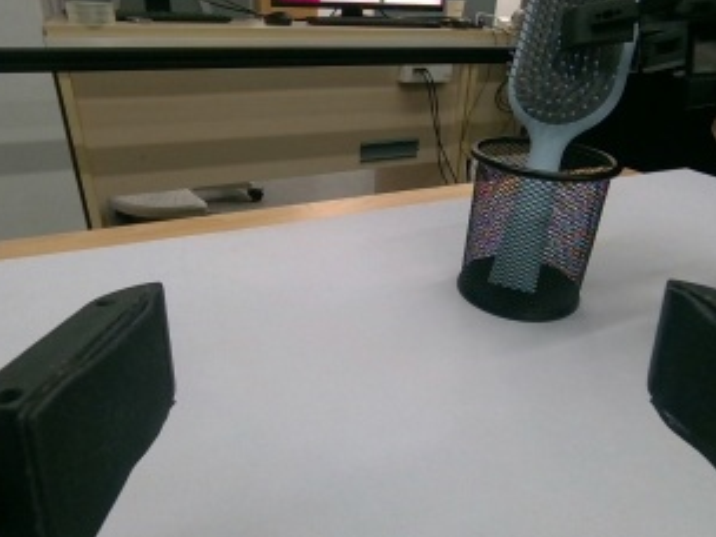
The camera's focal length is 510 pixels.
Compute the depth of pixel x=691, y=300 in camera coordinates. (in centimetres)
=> The depth is 8 centimetres.
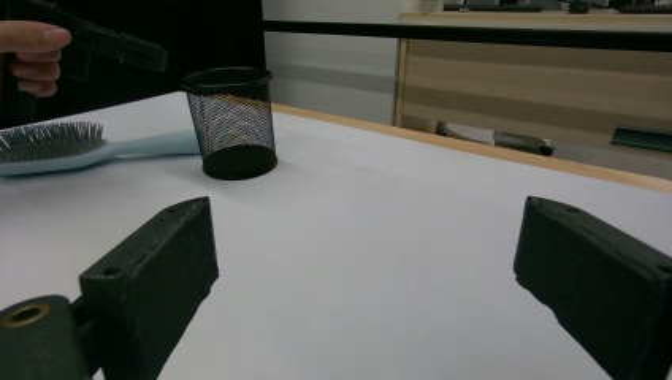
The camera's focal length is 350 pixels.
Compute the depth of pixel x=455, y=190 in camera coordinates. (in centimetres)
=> The depth is 34 centimetres.
